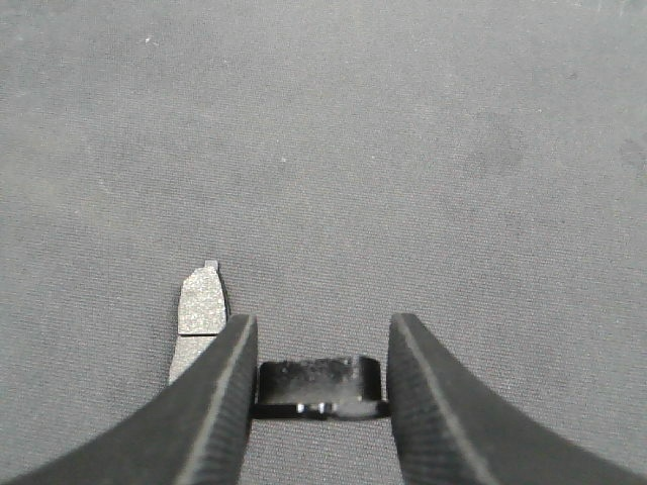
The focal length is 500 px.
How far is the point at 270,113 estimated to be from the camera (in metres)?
0.422

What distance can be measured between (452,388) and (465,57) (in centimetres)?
41.5

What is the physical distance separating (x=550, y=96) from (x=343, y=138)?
17.7 cm

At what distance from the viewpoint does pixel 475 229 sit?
1.219 ft

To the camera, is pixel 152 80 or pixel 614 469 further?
pixel 152 80

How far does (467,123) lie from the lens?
0.412m

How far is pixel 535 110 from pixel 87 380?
0.392 meters

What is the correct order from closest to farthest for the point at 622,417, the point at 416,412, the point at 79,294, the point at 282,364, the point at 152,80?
the point at 416,412
the point at 282,364
the point at 622,417
the point at 79,294
the point at 152,80

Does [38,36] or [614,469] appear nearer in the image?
[614,469]

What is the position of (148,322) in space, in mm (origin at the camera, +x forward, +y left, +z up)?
(348, 118, -66)

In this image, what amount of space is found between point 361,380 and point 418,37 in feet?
1.341

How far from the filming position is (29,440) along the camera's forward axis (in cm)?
32.0

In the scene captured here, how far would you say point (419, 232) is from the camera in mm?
372

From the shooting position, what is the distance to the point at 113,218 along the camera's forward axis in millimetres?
383

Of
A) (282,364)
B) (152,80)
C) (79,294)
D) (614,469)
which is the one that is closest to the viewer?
(614,469)

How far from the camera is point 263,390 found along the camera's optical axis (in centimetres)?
11.1

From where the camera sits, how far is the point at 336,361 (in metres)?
0.110

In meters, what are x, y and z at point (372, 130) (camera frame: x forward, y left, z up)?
(0.412, -0.042, 0.079)

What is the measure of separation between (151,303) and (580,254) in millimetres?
306

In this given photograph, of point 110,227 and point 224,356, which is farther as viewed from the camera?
point 110,227

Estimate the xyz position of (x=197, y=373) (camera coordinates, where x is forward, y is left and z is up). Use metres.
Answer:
(0.089, 0.022, -0.026)

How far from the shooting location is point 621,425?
31.2 cm

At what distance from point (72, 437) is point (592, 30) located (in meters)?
0.521
